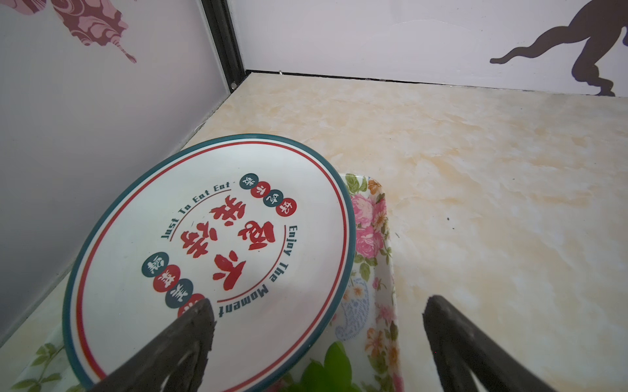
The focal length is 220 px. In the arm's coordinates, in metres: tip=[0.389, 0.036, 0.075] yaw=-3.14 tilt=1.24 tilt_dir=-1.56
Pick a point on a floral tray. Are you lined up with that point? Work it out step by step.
Floral tray: pixel (376, 217)
Spot straight below the gripper: (318, 329)
Error right in the picture ≈ 0.050 m
Error up in the picture ≈ 0.085 m
Picture right, in the arm's axes = (cos(yaw), sin(yaw)) = (cos(-3.14), sin(-3.14)) = (-1.000, -0.002)
Picture up, in the arm's axes = (-sin(yaw), cos(yaw)) = (0.002, -1.000)
Move = error right × picture right + error up × picture up = 0.050 × (-1.000, -0.002) + 0.085 × (0.002, -1.000) = (-0.050, -0.085) m
New position = tip + move = (0.389, 0.036) + (-0.050, -0.085) = (0.339, -0.049) m
Distance to move = √((-0.050)² + (-0.085)²) = 0.099 m
Lined up (within 0.02 m)? 0.099 ≥ 0.02, so no
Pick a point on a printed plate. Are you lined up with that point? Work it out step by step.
Printed plate: pixel (299, 189)
Spot straight below the gripper: (318, 329)
Error right in the picture ≈ -0.017 m
Error up in the picture ≈ 0.104 m
Picture right, in the arm's axes = (cos(yaw), sin(yaw)) = (cos(-3.14), sin(-3.14)) = (-1.000, -0.002)
Picture up, in the arm's axes = (-sin(yaw), cos(yaw)) = (0.002, -1.000)
Move = error right × picture right + error up × picture up = -0.017 × (-1.000, -0.002) + 0.104 × (0.002, -1.000) = (0.017, -0.104) m
New position = tip + move = (0.389, 0.036) + (0.017, -0.104) = (0.406, -0.068) m
Distance to move = √(0.017² + (-0.104)²) = 0.105 m
Lined up (within 0.02 m)? 0.105 ≥ 0.02, so no
